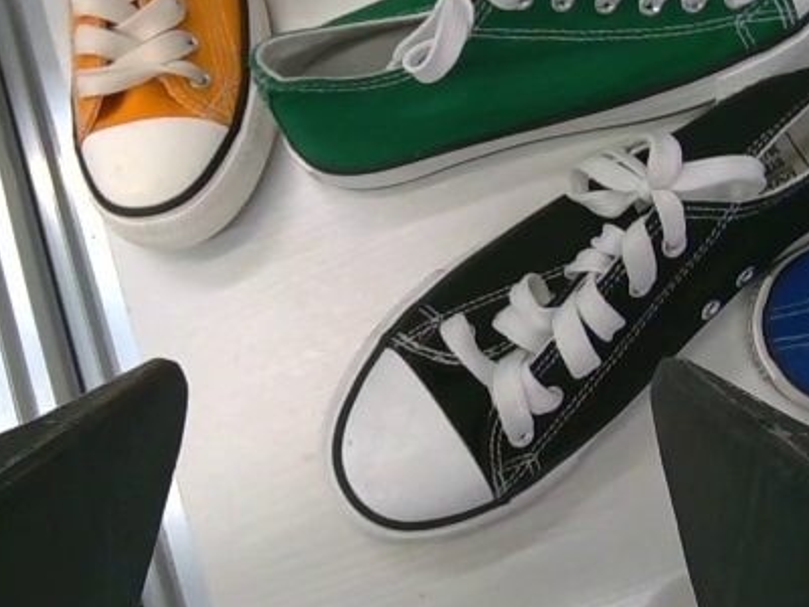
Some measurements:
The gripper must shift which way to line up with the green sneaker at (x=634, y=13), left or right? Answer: Right.
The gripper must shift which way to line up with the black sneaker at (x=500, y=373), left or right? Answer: Right.
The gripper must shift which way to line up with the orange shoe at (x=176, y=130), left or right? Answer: Left.
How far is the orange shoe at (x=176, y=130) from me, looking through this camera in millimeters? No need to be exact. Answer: Approximately 319 mm.
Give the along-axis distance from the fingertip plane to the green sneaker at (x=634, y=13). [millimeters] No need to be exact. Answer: Approximately 190 mm.
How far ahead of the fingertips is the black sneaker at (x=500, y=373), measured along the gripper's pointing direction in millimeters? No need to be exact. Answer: Approximately 71 mm.
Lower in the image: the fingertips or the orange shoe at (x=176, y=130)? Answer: The fingertips.
